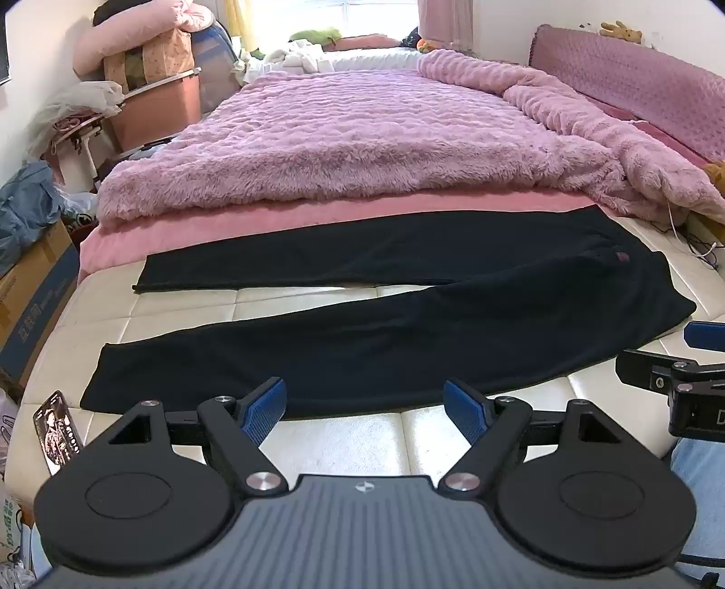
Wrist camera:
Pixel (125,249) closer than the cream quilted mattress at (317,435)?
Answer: No.
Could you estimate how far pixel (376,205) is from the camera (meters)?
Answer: Around 0.596 meters.
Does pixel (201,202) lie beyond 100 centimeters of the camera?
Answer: No.
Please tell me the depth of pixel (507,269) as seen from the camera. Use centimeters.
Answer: Around 46.1 centimeters.
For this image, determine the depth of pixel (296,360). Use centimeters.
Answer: Around 37.2 centimeters.
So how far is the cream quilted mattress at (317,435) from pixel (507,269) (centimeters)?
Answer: Around 34.4 centimeters.
